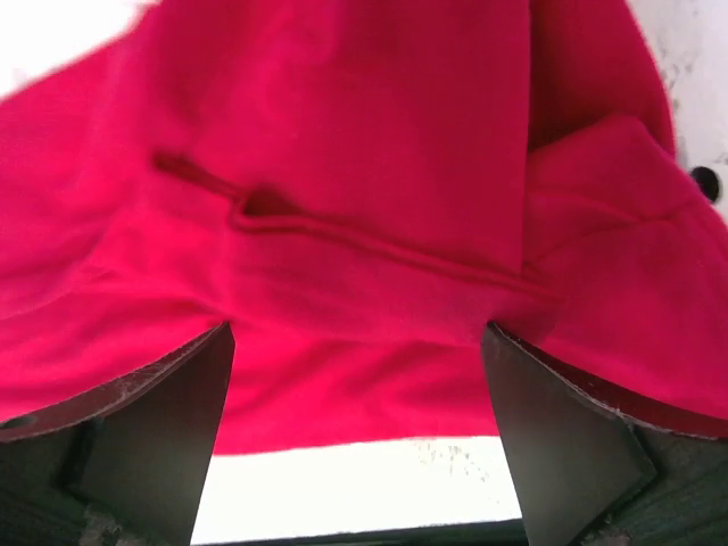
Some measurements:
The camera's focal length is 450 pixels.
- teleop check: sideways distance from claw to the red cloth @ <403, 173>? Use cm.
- 1.6 cm to the right
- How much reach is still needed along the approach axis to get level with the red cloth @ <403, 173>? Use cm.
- Approximately 3.7 cm
